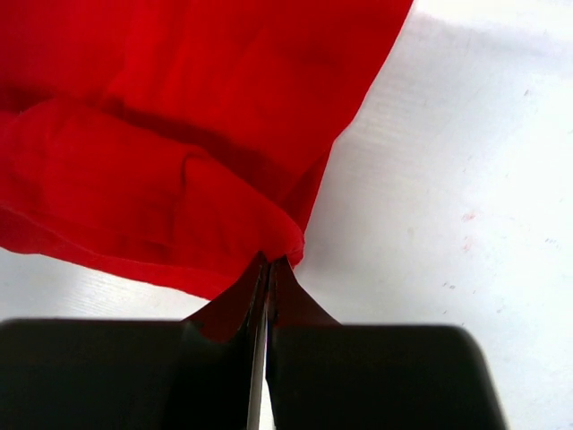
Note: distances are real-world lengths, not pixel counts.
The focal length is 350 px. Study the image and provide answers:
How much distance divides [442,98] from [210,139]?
11.6cm

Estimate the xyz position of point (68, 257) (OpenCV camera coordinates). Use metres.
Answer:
(-0.147, 0.025, 0.233)

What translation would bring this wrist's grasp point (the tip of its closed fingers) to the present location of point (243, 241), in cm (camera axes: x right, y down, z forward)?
(-1.2, -0.8, -0.1)

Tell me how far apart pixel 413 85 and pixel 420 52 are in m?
0.01

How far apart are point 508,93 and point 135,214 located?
0.612ft

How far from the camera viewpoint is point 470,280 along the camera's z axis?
0.719 feet

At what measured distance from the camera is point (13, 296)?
0.30 m

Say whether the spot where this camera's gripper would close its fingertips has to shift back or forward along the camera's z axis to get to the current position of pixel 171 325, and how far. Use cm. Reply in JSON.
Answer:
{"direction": "back", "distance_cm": 11.6}

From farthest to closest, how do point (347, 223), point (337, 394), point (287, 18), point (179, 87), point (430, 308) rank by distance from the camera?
point (430, 308) > point (347, 223) > point (179, 87) > point (287, 18) > point (337, 394)

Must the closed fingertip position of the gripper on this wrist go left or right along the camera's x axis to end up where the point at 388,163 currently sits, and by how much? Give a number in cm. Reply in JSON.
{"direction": "right", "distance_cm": 6.0}

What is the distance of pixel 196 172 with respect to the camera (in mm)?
166

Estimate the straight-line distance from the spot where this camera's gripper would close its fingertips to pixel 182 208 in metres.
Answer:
0.05

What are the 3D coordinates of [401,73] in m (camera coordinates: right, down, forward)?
(0.054, -0.068, 0.163)

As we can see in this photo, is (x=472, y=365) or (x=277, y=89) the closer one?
(x=472, y=365)

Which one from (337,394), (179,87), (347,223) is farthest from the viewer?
(347,223)

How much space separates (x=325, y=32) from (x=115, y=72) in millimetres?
107

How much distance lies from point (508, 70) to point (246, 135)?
12.4cm

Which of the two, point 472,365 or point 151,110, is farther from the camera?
point 151,110

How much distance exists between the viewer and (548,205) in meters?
0.18

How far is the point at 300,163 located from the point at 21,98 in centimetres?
15.9

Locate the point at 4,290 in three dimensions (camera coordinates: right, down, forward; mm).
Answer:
(-244, 61, 300)

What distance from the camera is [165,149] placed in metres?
0.17

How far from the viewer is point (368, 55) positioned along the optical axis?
156 millimetres

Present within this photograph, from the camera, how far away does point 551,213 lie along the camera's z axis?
0.19 meters

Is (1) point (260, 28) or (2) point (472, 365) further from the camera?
(1) point (260, 28)

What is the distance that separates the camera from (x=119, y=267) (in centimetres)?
23.0

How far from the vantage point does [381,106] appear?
172 millimetres
